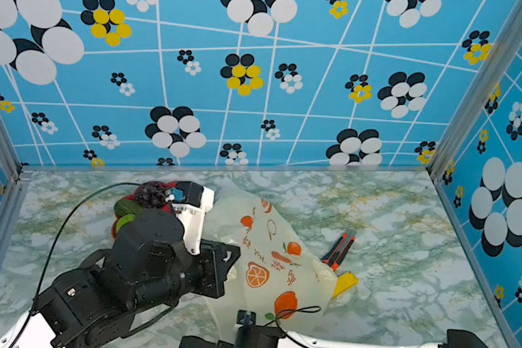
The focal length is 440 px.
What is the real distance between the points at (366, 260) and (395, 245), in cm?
9.5
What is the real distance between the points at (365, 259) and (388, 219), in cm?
15.4
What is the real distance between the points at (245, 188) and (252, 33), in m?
0.402
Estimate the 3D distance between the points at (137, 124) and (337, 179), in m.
0.564
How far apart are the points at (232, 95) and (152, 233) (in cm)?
72.1
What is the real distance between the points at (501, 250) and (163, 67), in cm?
88.7
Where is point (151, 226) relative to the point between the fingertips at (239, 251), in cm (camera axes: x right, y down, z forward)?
-11.0, -4.4, -17.8
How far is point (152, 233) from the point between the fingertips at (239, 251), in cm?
21.8
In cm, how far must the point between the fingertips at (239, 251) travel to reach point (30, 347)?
31.8
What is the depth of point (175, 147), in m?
1.221
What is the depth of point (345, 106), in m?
1.114
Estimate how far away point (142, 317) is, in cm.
95.5
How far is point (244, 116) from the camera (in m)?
1.144
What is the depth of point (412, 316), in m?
0.947
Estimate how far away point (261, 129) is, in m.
1.177
